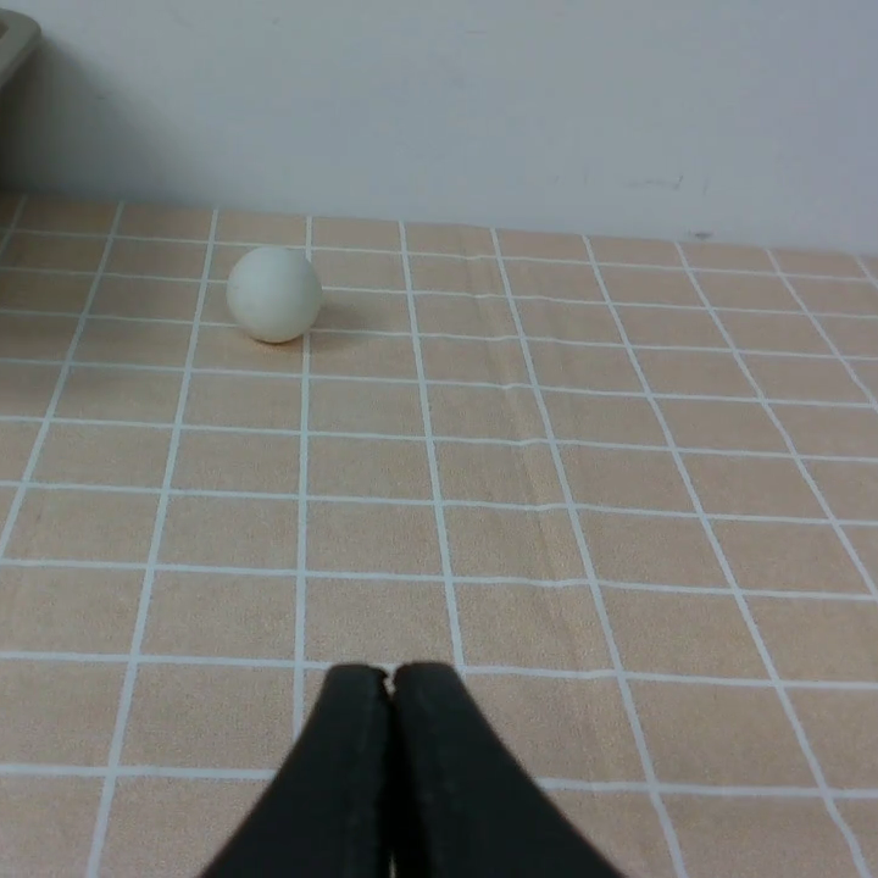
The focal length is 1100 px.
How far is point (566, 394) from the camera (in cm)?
45.9
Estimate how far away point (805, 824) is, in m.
0.295
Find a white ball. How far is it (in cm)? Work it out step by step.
Location: (273, 284)
Edges: (252, 250), (295, 337)
Size in pixels = √((295 - 252)² + (337 - 250)²) = 97 px
Physical size ≈ 4.0 cm
Depth = focal length · physical size / size in pixels = 1100 · 4.0 / 97 = 45.4 cm
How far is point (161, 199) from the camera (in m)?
0.580
